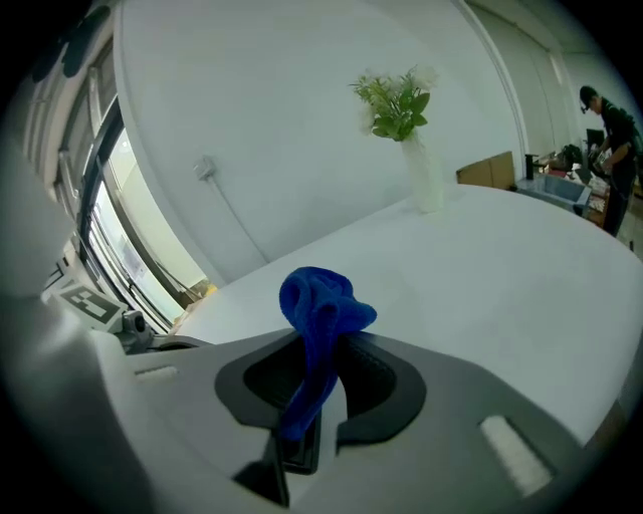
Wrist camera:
In this image, the depth of the crumpled blue cloth seen at (319, 300) is roughly 95mm.
In this image, the depth of the spot at (390, 254) is roughly 263mm.
In this image, the depth of the spot at (379, 227) is roughly 379mm.
In this image, the depth of the spot at (316, 212) is roughly 631mm.
In this image, the depth of the spot at (255, 191) is roughly 580mm.
